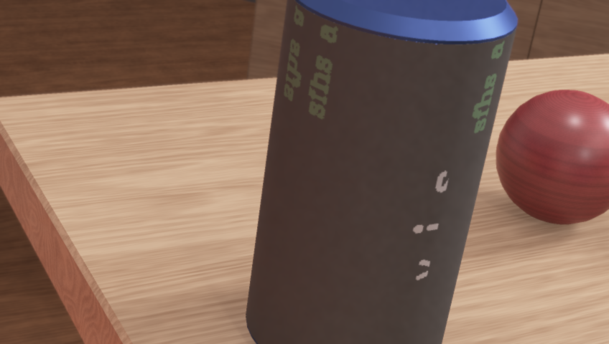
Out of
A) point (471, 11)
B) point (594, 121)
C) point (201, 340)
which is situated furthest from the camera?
point (594, 121)

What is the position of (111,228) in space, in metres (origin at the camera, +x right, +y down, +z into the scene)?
(-0.073, 0.021, 0.393)

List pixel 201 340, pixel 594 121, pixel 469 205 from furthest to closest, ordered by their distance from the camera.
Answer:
1. pixel 594 121
2. pixel 201 340
3. pixel 469 205

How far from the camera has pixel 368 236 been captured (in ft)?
0.973

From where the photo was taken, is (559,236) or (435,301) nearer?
(435,301)

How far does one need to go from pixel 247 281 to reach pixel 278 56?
3.761 ft

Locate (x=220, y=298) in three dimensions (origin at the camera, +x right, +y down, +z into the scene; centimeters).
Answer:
(-2.9, 4.4, 36.1)

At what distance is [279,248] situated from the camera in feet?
1.027

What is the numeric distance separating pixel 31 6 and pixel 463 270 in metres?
2.938

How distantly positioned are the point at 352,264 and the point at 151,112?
0.217m

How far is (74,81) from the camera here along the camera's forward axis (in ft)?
8.825

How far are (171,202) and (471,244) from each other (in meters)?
0.122

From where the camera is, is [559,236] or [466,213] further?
[559,236]

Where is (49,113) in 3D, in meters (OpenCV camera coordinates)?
(-0.116, -0.027, 0.476)

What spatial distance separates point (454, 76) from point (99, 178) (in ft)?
0.645

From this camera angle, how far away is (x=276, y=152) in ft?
1.006

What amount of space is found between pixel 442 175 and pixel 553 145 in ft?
0.444

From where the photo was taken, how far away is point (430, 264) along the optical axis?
307mm

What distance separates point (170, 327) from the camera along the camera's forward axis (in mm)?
343

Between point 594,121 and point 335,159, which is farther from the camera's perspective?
point 594,121

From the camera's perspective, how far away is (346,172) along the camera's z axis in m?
0.289

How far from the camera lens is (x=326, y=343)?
31.4cm

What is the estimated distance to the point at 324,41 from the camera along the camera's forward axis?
0.916 ft
